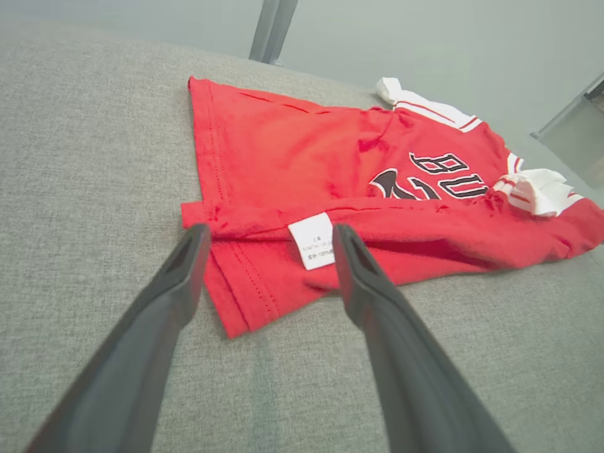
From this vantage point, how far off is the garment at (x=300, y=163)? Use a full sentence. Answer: In camera coordinates, the garment at (x=300, y=163) has a depth of 24.9 cm.
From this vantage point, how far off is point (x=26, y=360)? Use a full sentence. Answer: In camera coordinates, point (x=26, y=360) has a depth of 11.5 cm.
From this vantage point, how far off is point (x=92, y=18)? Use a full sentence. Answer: In camera coordinates, point (x=92, y=18) has a depth of 49.5 cm.
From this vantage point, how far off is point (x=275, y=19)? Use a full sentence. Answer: In camera coordinates, point (x=275, y=19) has a depth of 60.7 cm.
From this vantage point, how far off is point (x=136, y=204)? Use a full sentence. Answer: In camera coordinates, point (x=136, y=204) has a depth of 17.3 cm.
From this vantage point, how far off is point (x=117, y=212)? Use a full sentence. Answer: In camera coordinates, point (x=117, y=212) has a depth of 16.5 cm.
